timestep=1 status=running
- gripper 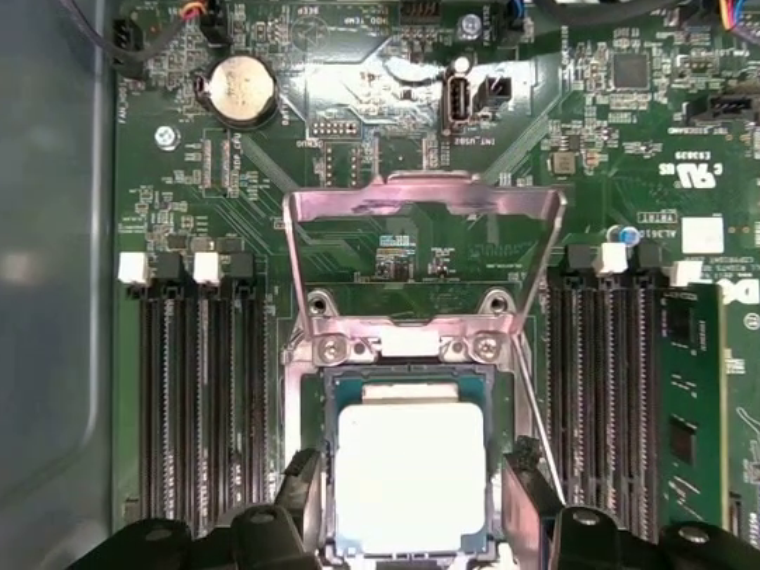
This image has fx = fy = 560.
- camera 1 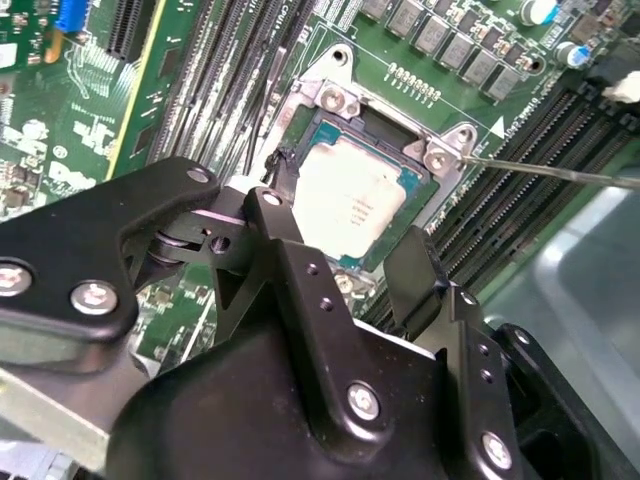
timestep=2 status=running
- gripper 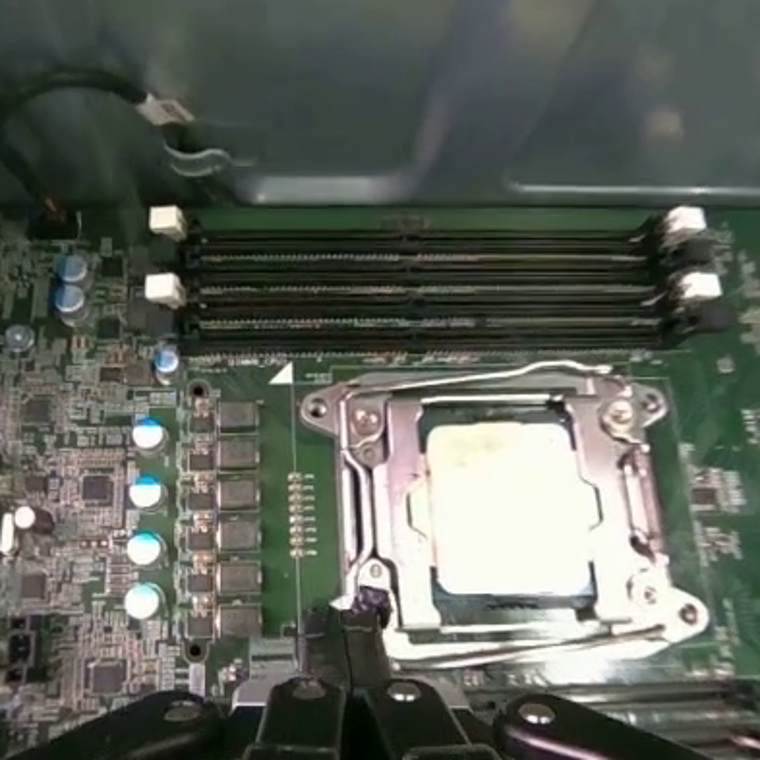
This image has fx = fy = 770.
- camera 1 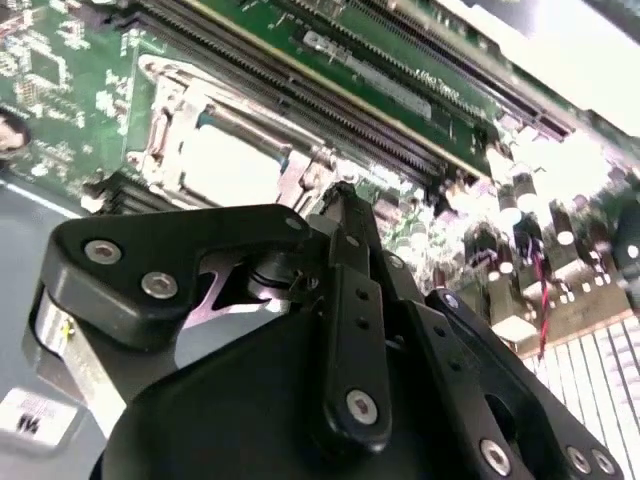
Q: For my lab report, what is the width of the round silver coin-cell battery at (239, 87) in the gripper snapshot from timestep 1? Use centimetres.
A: It measures about 2.2 centimeters.
